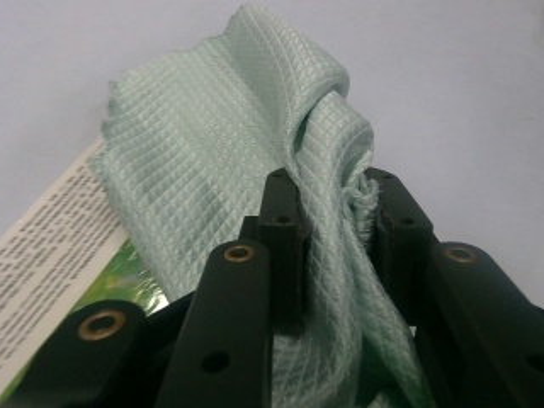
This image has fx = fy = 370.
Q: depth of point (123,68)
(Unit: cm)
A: 14.8
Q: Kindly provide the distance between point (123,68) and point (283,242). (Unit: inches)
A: 4.3
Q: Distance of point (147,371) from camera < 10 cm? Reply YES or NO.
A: YES
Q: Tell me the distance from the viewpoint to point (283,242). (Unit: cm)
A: 7.8
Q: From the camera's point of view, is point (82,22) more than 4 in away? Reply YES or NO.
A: YES
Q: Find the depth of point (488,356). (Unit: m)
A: 0.049
